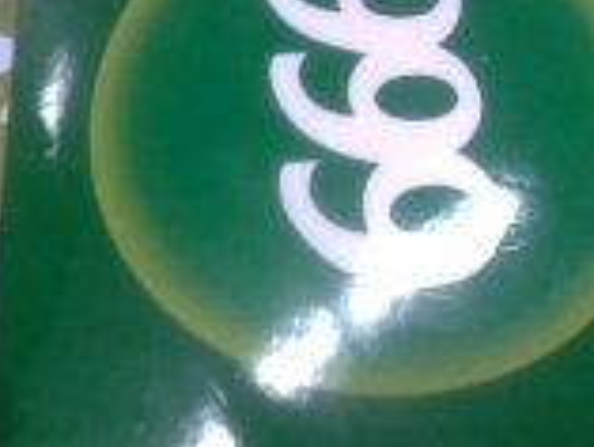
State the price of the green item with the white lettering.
Can't tell from the photo.
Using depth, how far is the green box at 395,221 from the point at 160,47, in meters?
0.027 m
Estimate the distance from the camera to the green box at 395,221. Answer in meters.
0.070 m
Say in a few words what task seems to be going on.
Possibly approaching or handling a green package.
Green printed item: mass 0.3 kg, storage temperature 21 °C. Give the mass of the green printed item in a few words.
0.3 kg
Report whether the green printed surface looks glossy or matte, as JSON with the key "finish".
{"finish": "glossy"}
